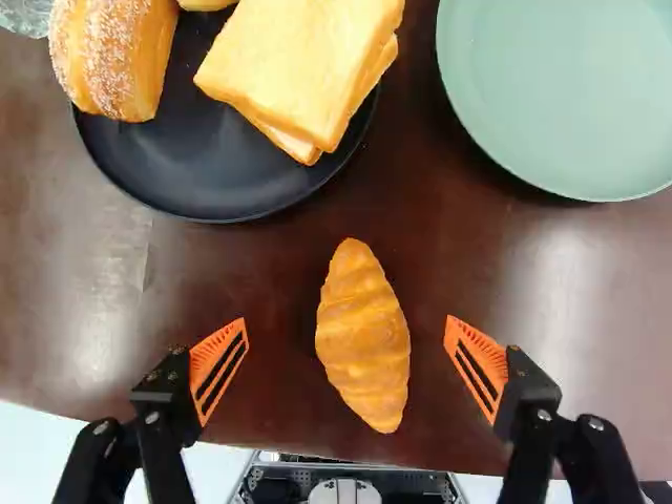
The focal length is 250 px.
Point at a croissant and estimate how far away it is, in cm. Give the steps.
Location: (362, 340)
Edge pixels: (359, 415), (367, 246)
Apparent size = sqrt((367 - 359)^2 + (415 - 246)^2) = 169 px
Real size ≈ 11.9 cm
Depth = focal length * real size / apparent size = 250 * 11.9 / 169 = 17.6 cm
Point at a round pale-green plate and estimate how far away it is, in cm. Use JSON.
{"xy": [559, 84], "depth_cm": 20.0}
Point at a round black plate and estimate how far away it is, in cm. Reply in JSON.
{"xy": [196, 163], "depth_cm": 20.7}
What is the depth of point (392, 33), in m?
0.17
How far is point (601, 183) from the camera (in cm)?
19.7
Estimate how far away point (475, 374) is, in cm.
14.0
